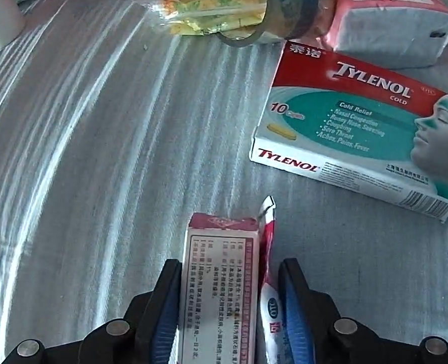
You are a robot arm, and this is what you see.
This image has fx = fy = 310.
Where along the depth axis is the striped cloth at (37, 196), counting from the camera?
[A] 5.6 in [B] 8.0 in
A
Straight-line distance, the striped cloth at (37, 196) to the Tylenol box at (358, 130)?
[A] 17.8 in [B] 10.7 in [C] 6.5 in [D] 3.9 in
C
Quick one: depth of the surface at (287, 181)?
[A] 3.2 in [B] 1.9 in [C] 5.6 in
C
